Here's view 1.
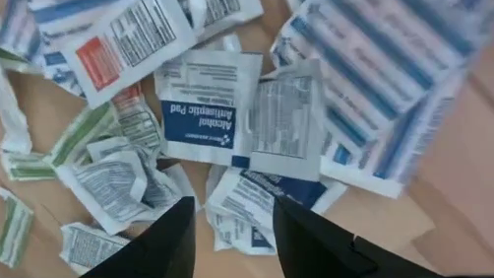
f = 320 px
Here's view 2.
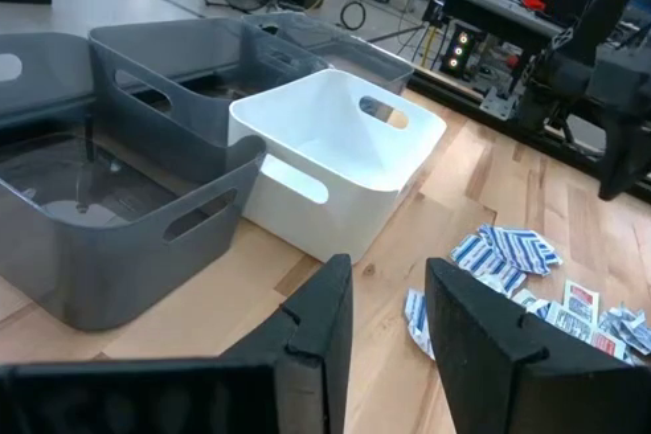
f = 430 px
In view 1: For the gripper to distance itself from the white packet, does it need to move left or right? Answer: right
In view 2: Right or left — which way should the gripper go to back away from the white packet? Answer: left
